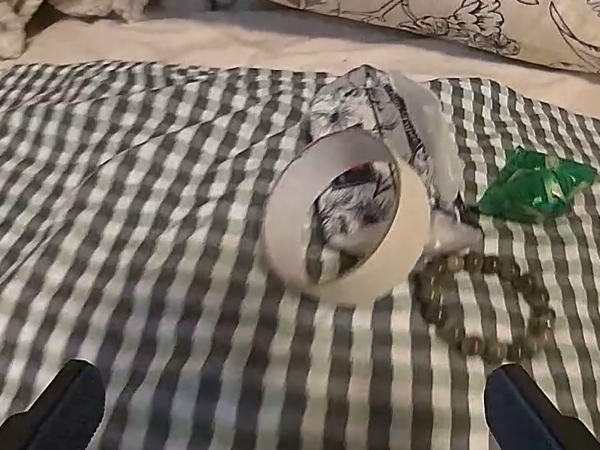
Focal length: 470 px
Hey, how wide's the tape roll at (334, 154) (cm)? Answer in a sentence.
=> Edge to edge, the tape roll at (334, 154) spans 8.3 cm.
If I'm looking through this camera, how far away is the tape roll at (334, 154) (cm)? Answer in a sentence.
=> The range from the camera to the tape roll at (334, 154) is 25.2 cm.
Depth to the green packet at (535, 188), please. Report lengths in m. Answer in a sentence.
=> Looking through the camera, the green packet at (535, 188) is about 0.254 m away.
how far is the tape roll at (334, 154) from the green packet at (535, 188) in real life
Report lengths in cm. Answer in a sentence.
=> Measured in 3D, the distance from the green packet at (535, 188) to the tape roll at (334, 154) is 12.5 cm.
